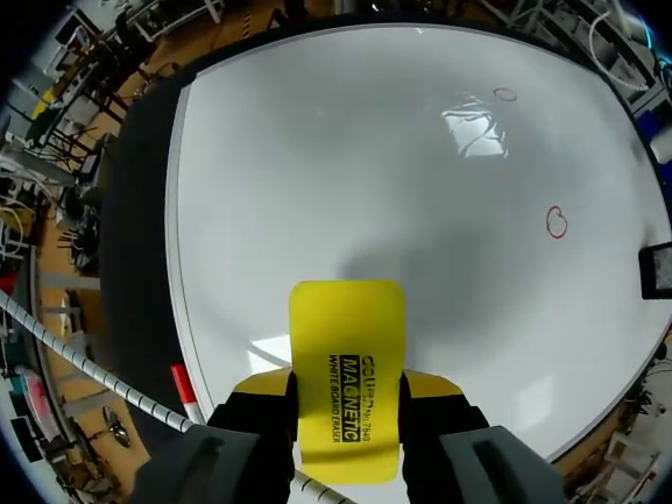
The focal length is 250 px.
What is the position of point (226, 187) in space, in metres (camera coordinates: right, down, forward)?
(-0.095, -0.056, 0.193)

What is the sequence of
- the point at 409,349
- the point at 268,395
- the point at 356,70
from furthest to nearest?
the point at 356,70 → the point at 409,349 → the point at 268,395

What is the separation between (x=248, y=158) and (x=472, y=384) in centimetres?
26.3

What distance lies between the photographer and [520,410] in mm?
136

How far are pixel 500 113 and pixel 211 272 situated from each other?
31.5cm

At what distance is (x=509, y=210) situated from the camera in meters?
0.17

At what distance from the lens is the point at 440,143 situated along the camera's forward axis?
181 mm

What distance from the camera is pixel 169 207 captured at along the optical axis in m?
0.20

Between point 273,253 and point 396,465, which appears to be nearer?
point 396,465

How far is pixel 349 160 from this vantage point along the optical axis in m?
0.19

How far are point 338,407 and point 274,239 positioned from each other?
0.423 feet

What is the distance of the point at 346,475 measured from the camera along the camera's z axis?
0.08 metres

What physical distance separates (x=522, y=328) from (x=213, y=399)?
0.878 ft

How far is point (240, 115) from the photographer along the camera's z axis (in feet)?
0.68

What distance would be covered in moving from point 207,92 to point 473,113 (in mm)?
298

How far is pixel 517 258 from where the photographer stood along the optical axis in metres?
0.16

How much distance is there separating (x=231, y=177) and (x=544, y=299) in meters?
0.29

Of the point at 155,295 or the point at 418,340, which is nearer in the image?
the point at 418,340

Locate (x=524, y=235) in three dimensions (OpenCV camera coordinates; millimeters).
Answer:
(158, -16, 162)

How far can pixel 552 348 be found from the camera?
0.466 ft

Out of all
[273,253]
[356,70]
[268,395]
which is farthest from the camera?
[356,70]

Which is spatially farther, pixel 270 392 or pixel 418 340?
pixel 418 340

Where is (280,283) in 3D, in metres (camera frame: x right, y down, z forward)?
(-0.041, 0.023, 0.175)
